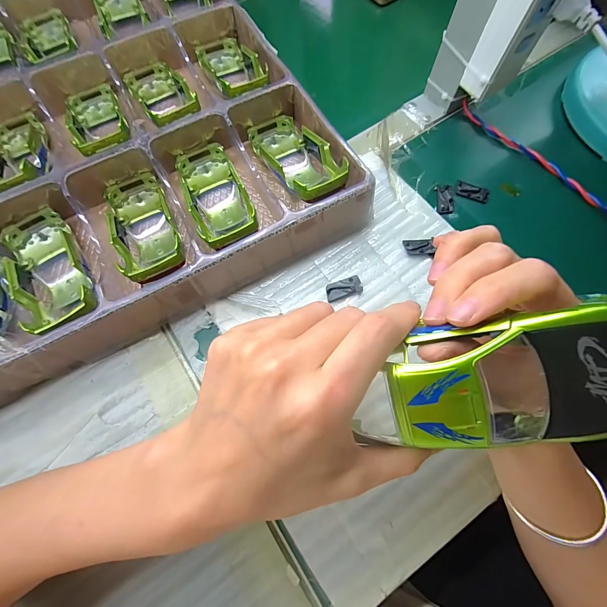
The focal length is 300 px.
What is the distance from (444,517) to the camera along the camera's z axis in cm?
22.2

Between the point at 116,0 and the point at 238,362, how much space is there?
551 millimetres

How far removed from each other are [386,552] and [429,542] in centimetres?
3.2

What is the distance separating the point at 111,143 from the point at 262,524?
358mm

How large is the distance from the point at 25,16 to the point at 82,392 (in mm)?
477

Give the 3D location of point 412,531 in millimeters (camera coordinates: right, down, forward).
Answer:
(79, 166, 218)

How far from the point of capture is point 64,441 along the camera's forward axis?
0.793 ft

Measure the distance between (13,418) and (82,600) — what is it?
147 millimetres

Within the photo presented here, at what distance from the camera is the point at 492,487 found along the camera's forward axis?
0.739 feet

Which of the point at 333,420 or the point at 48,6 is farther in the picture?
the point at 48,6

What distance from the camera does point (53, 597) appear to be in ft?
0.691

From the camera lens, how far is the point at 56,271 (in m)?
0.289

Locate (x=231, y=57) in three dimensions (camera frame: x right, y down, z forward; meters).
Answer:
(-0.090, -0.310, 0.378)

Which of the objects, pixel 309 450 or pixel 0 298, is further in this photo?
pixel 0 298

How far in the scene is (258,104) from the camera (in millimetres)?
306

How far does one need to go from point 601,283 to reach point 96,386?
1.500 feet

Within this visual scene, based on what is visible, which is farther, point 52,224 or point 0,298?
point 52,224

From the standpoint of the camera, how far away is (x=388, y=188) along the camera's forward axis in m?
0.314

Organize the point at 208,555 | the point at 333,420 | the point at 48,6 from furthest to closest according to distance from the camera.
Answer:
the point at 48,6, the point at 208,555, the point at 333,420

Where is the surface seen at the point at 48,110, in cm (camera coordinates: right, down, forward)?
(-28.0, -21.2, 32.9)

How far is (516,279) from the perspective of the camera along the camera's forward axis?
0.113 meters

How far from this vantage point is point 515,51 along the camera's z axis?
269 mm

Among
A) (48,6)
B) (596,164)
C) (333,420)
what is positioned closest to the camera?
(333,420)
